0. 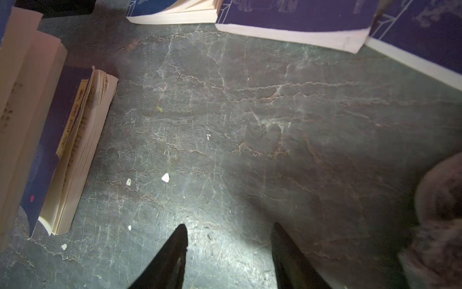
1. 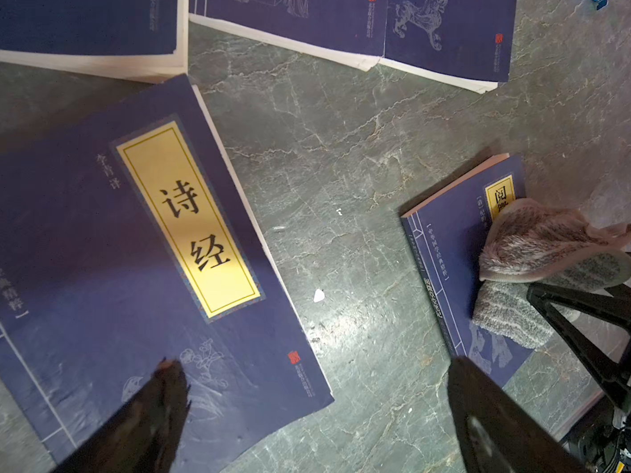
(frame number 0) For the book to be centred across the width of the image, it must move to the left.
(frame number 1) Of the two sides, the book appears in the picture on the left.
